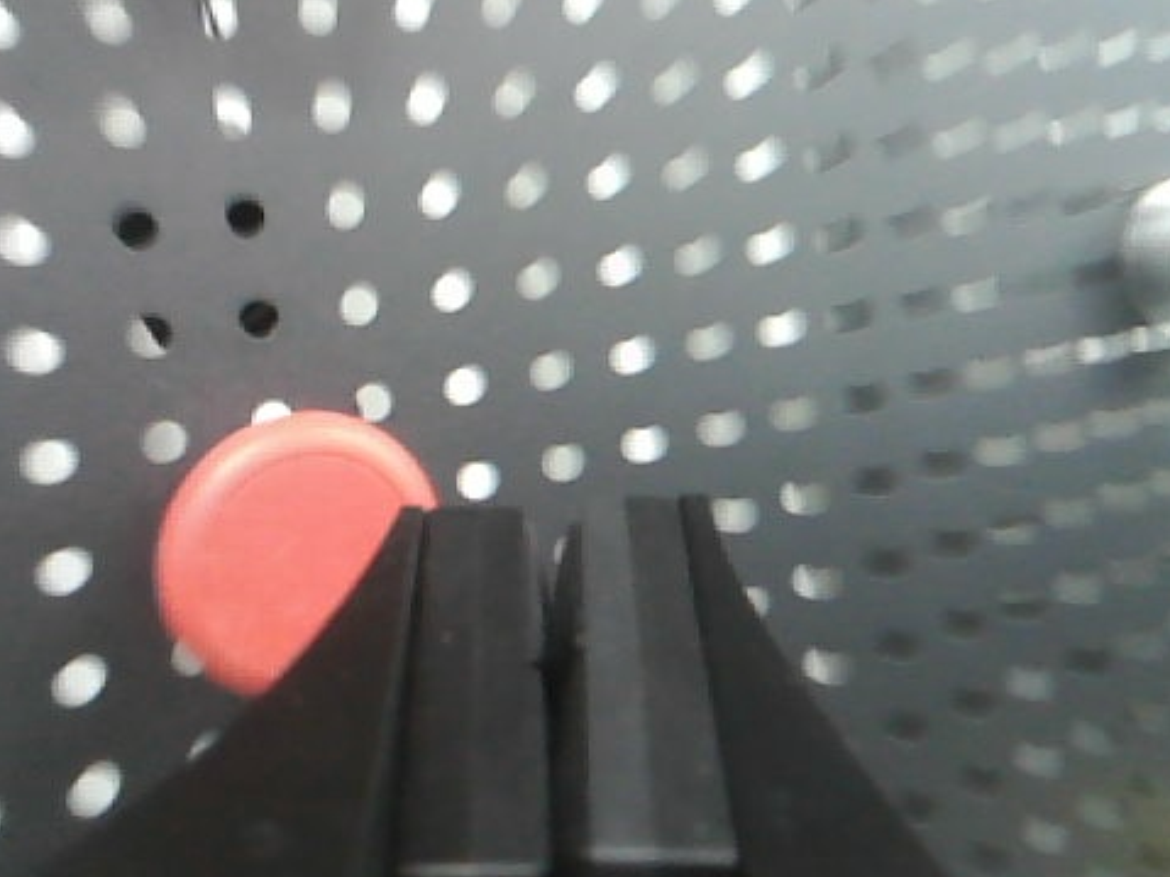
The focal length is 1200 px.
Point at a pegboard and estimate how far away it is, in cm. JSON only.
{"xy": [682, 116], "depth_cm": 22.1}
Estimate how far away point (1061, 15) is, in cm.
26.1
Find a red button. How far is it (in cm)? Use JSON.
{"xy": [279, 514], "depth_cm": 16.9}
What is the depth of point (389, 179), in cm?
19.9
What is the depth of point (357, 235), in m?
0.197
